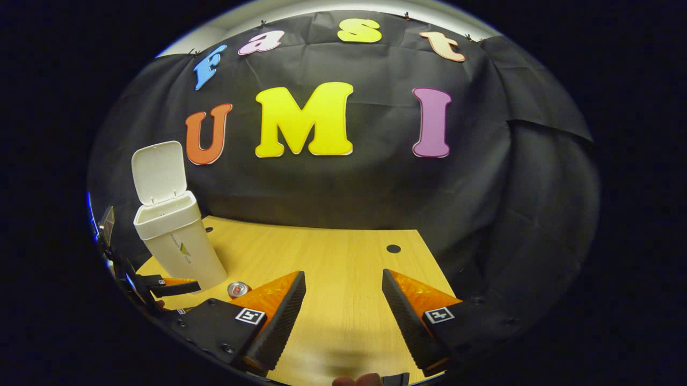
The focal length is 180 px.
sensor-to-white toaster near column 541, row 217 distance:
Not in frame
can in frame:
Yes
